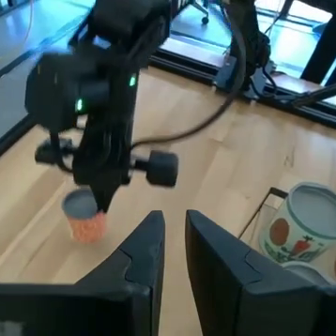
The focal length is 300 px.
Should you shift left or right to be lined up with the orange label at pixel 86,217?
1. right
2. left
2
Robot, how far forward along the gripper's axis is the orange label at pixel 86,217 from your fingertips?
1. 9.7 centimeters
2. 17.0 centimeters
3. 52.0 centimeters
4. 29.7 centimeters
4
